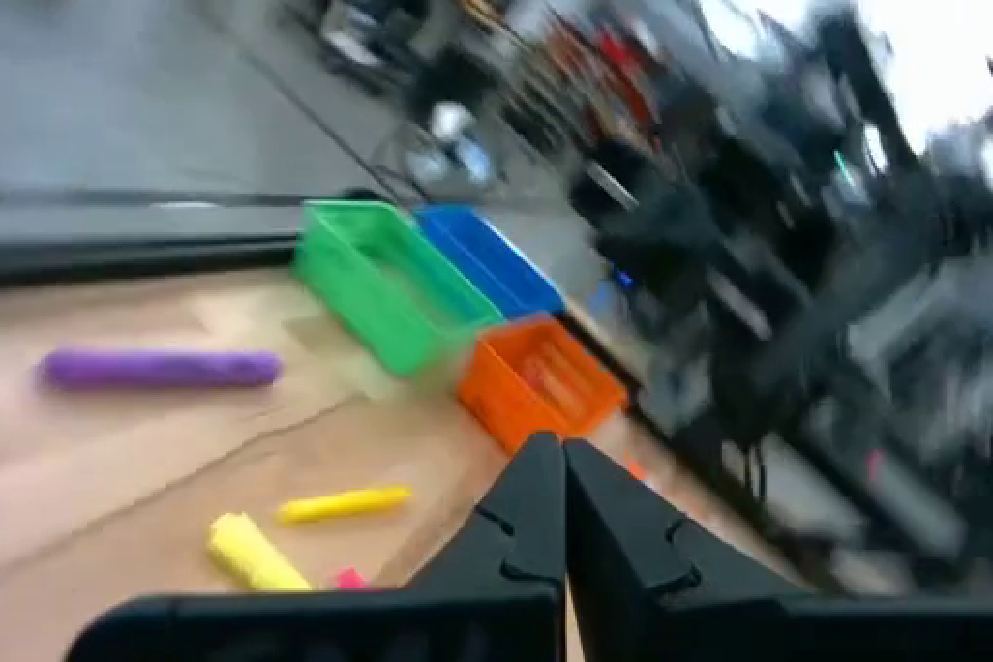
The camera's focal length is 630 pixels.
the yellow highlighter at pixel (374,500) left/right from fingers ... 0.088 m to the left
the yellow highlighter at pixel (374,500) depth along approach from the jaw tips ... 0.209 m
the purple marker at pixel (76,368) lateral displacement from the jaws ... 0.213 m to the left
